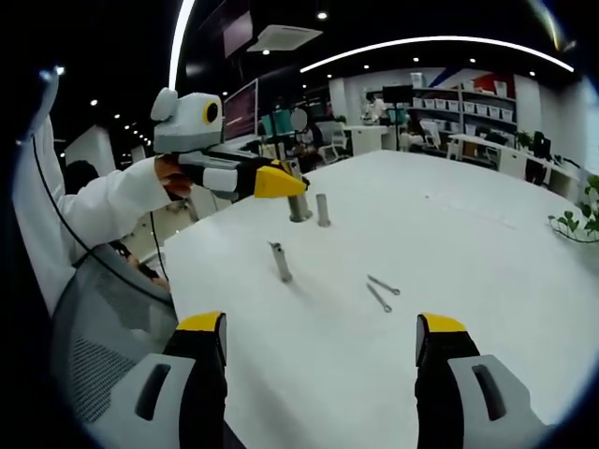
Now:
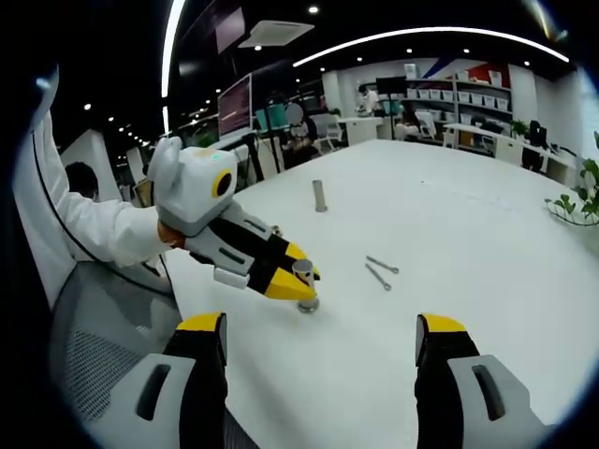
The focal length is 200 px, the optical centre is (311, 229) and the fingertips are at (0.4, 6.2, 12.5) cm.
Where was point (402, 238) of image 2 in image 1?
[405, 257]
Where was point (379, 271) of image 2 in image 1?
[380, 292]
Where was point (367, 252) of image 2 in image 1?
[368, 270]
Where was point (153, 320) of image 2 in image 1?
[151, 325]
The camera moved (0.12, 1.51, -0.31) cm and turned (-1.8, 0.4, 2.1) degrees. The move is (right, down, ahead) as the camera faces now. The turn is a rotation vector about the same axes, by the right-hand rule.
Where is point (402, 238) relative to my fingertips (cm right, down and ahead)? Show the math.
In image 1: (405, 257)
Lens distortion: small
Without the rotation = (405, 257) rotated by (1.8, -0.4, -2.1) degrees = (404, 247)
Shift in y = 247 - 238 = 9 px, too small to triangulate
Estimated depth ≈ 29.1 cm
Right of the camera ≈ 14.4 cm
Down from the camera ≈ 1.5 cm
Offset = (right, down, depth) - fingertips = (14.4, 1.5, 29.1) - (0.4, 6.2, 12.5) = (14.0, -4.7, 16.6) cm
Is that point where the fingertips would close? no
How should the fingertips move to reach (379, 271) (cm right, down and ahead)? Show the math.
In image 1: (380, 292)
Lens distortion: too large to triangulate
Estimated depth ≈ 24.7 cm
Right of the camera ≈ 8.9 cm
Down from the camera ≈ 5.5 cm
Offset = (right, down, depth) - fingertips = (8.9, 5.5, 24.7) - (0.4, 6.2, 12.5) = (8.5, -0.7, 12.2) cm
Is that point where the fingertips would close? no
